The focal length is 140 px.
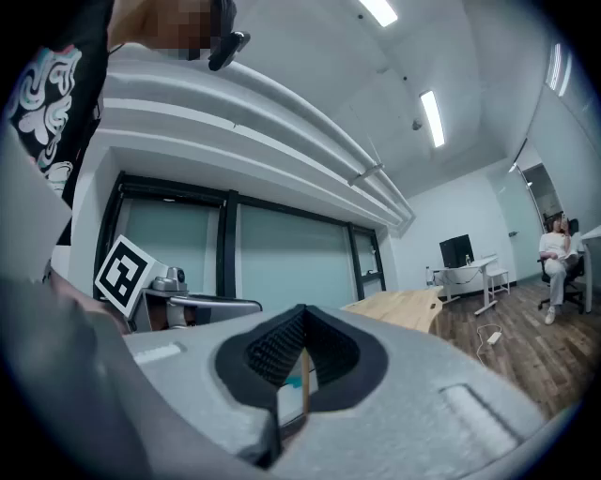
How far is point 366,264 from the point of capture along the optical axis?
239.6 cm

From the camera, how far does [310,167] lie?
4.035ft

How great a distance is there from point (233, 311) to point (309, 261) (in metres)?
1.47

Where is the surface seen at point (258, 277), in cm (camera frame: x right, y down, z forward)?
(-38.2, 35.5, 116.4)

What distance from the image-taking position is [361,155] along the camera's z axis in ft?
3.69

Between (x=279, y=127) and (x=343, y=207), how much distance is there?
1.14 metres

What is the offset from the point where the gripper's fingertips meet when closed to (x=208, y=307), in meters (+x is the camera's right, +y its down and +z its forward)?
(-0.086, 0.018, 0.009)

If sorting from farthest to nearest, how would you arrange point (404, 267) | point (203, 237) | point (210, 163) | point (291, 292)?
point (404, 267)
point (291, 292)
point (203, 237)
point (210, 163)

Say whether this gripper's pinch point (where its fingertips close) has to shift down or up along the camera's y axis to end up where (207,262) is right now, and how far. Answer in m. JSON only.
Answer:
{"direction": "down", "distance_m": 0.140}

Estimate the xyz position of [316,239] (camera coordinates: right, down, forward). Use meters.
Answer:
(0.169, 0.047, 1.747)

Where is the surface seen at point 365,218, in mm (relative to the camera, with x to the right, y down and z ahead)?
(978, -265, 2115)

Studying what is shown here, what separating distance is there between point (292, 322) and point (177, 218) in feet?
3.97

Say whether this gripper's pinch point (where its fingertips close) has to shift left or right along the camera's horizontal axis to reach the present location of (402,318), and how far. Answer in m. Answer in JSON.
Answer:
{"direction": "right", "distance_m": 0.599}

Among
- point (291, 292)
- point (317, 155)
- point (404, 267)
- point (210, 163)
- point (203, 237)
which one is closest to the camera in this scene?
point (210, 163)

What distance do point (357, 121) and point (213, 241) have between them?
2680 millimetres

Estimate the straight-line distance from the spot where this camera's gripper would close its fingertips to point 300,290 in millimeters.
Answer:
1391

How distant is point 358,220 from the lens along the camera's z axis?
85.94 inches

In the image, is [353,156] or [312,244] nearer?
[353,156]

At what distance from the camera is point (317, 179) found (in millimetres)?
1399

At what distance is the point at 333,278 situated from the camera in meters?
1.76

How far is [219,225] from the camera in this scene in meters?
0.99

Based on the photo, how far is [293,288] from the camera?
1.35 m

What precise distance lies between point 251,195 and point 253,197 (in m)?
0.04

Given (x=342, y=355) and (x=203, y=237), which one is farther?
(x=203, y=237)

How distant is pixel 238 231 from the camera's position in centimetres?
115.9

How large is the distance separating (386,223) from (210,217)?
293.6cm

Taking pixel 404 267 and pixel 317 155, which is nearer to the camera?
pixel 317 155
